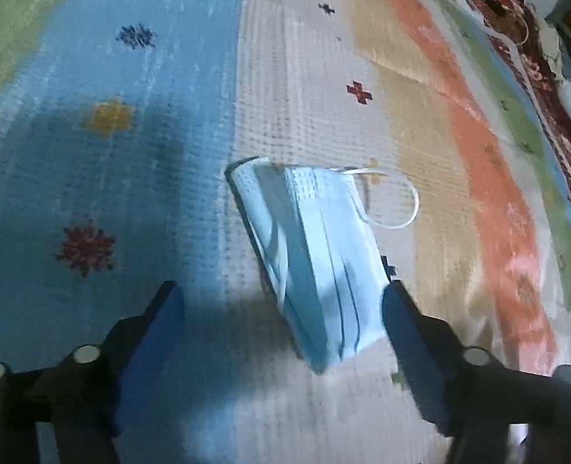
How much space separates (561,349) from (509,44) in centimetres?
76.5

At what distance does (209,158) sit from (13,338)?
0.365 feet

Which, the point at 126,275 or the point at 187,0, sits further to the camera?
the point at 187,0

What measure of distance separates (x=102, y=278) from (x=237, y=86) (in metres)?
0.120

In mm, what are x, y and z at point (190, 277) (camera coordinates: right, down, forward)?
(-36, 18, 129)

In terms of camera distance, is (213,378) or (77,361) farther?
(213,378)

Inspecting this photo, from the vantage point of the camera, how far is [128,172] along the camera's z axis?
0.131 m

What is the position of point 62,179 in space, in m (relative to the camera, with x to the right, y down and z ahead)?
(-0.088, -0.019, 0.116)

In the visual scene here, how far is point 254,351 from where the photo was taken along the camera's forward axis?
0.423 ft

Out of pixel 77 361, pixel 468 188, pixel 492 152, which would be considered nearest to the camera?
pixel 77 361

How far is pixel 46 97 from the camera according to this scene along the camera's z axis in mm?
121

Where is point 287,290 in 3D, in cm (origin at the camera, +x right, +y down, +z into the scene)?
(0.1, 2.2, 13.1)

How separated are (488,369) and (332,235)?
77mm

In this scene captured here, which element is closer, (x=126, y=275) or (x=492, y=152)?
(x=126, y=275)

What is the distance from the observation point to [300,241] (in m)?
0.126

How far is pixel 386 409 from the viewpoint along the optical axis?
144 millimetres

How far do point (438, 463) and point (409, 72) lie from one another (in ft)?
0.999

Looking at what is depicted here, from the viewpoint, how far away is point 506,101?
1.433 ft

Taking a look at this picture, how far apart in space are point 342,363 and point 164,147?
0.122 metres

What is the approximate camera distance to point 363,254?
15.8 centimetres

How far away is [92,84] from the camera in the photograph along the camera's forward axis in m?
0.134

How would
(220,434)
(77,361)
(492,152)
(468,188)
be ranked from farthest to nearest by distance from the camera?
(492,152) > (468,188) > (220,434) > (77,361)

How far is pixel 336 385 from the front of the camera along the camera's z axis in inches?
5.45
